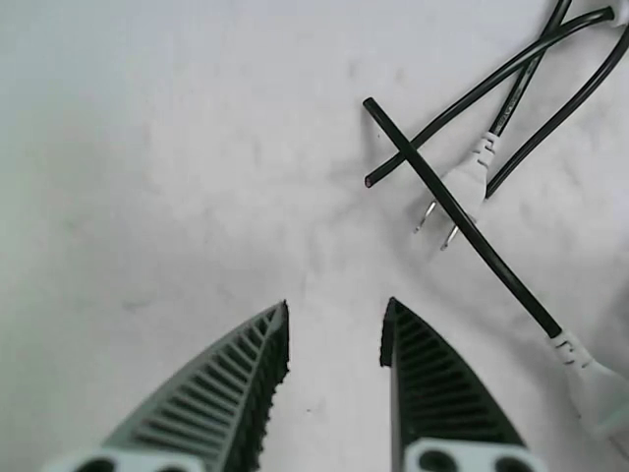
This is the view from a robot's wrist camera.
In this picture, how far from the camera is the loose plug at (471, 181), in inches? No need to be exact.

7 inches.

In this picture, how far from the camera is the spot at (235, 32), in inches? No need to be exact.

7 inches.

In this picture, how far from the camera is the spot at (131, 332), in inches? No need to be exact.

7 inches.

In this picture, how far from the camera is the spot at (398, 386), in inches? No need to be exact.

4 inches.

